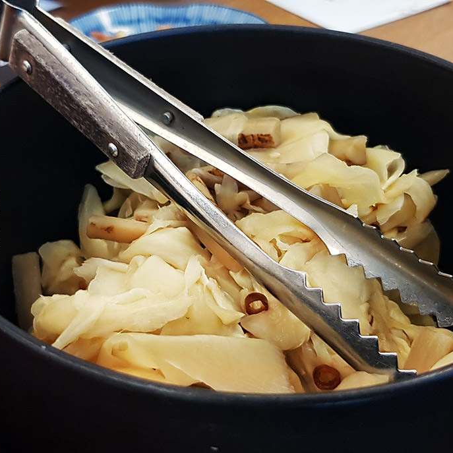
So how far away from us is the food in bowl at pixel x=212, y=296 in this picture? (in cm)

Looking through the camera, the food in bowl at pixel x=212, y=296 is about 29.9 centimetres away.

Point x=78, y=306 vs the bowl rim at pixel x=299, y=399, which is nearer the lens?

Of point x=78, y=306 and the bowl rim at pixel x=299, y=399, nearest the camera position is the bowl rim at pixel x=299, y=399.

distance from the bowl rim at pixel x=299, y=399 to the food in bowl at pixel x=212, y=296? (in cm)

The distance separating the bowl rim at pixel x=299, y=399 and the food in bowl at pixel x=212, y=296 is roughly 8.3 centimetres.

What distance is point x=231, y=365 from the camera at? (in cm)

From where the picture was taken, point x=231, y=365 is about 26.9 centimetres away.

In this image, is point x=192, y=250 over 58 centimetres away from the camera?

No

